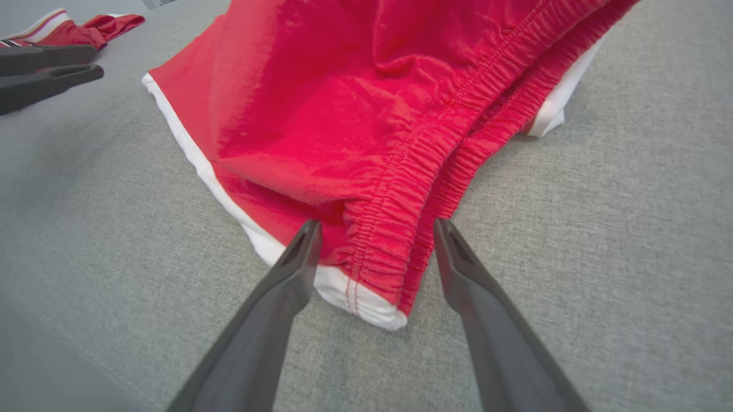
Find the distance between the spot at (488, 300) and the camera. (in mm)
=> 73 millimeters
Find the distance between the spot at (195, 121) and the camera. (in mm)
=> 201 millimeters
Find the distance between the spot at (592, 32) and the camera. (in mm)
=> 118 millimeters
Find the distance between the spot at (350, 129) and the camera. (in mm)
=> 146 millimeters
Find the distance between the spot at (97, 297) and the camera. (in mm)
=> 173 millimeters
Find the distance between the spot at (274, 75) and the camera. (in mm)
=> 140 millimeters
